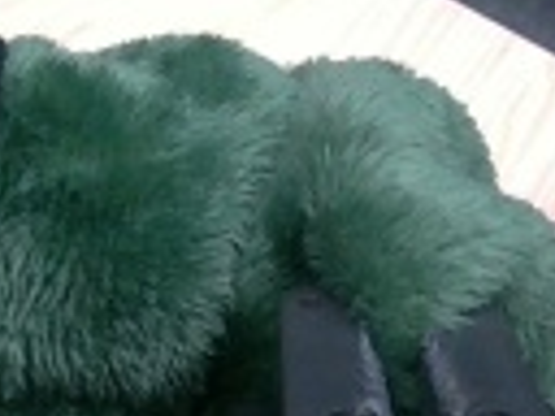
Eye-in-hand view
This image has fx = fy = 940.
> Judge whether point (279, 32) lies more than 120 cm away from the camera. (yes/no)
No
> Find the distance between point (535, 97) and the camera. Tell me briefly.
The camera sees point (535, 97) at a depth of 55.3 cm.
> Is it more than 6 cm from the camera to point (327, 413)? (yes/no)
Yes
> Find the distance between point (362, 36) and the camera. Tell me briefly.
Along the camera's viewing axis, point (362, 36) is 56.2 cm out.
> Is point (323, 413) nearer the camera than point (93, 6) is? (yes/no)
Yes
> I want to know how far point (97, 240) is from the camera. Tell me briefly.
In this image, the depth of point (97, 240) is roughly 10.3 cm.
